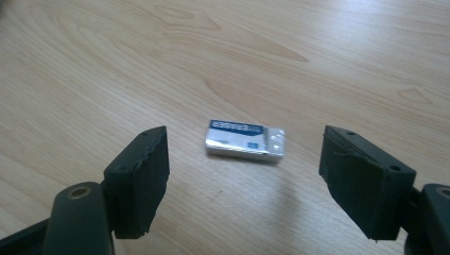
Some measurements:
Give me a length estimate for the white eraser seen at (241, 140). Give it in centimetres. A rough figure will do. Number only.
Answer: 4
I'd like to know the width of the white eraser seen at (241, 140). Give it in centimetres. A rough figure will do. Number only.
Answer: 2
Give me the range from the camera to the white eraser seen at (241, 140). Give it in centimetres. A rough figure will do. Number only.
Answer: 13
